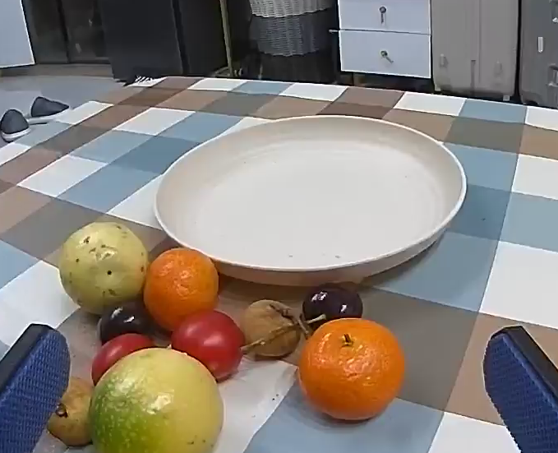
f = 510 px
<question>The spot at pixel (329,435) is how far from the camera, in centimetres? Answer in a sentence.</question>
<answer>From the viewpoint of this photo, the spot at pixel (329,435) is 20.6 centimetres away.</answer>
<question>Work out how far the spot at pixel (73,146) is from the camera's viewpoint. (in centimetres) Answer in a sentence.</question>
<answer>The spot at pixel (73,146) appears at a camera distance of 52.0 centimetres.</answer>
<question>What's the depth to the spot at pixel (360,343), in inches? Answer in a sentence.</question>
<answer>The spot at pixel (360,343) sits 8.2 inches from the camera.</answer>
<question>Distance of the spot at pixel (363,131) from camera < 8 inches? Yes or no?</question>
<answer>no</answer>
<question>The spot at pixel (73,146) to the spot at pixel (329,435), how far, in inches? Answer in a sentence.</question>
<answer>The real-world distance between the spot at pixel (73,146) and the spot at pixel (329,435) is approximately 17.2 inches.</answer>
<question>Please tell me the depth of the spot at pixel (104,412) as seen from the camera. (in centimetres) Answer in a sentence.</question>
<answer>The spot at pixel (104,412) sits 17.1 centimetres from the camera.</answer>
